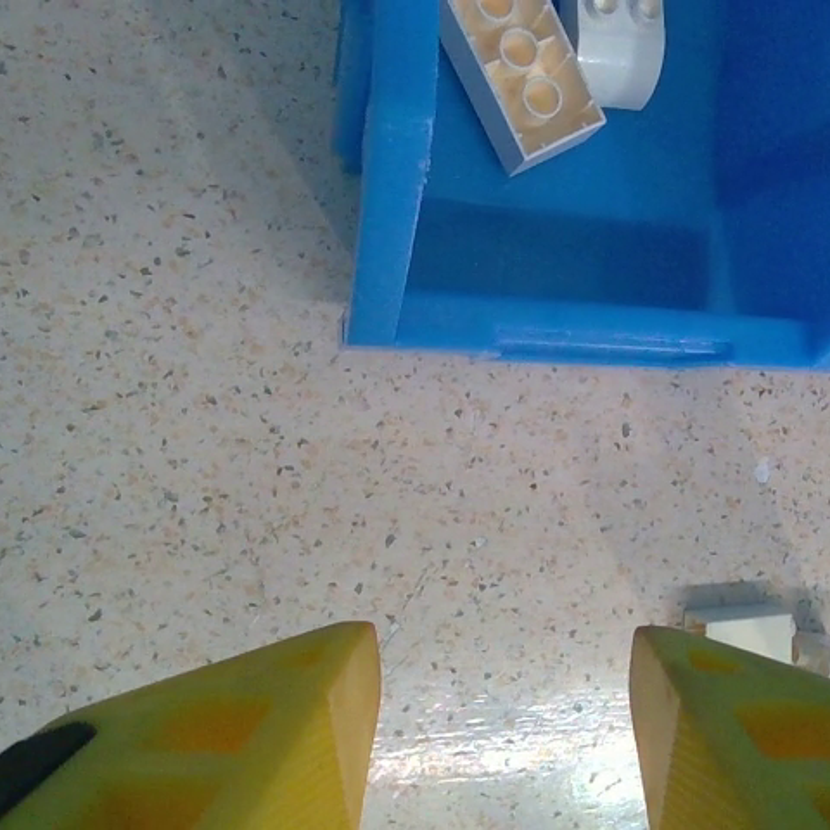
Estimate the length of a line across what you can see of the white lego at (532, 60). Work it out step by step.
Actual size ≈ 3.6 cm
Edge pixels: (467, 92), (569, 43)
Apparent size = √((569 - 467)² + (92 - 43)²) = 113 px
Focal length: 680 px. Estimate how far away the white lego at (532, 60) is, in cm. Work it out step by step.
Depth = focal length · actual size / apparent size = 680 · 3.6 / 113 = 21.7 cm
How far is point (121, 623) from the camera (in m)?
0.205
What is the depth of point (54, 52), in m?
0.196
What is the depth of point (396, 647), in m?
0.230
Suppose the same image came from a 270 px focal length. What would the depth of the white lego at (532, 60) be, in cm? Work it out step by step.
Depth = focal length · actual size / apparent size = 270 · 3.6 / 113 = 8.6 cm
